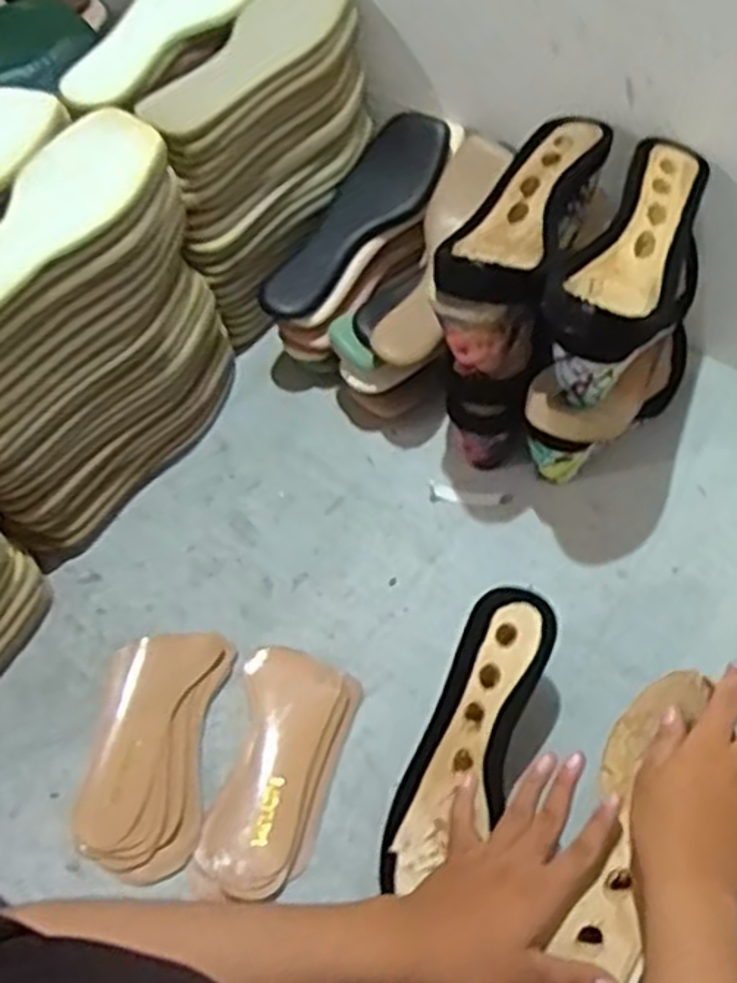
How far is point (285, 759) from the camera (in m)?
0.62
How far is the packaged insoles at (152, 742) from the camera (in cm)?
64.1
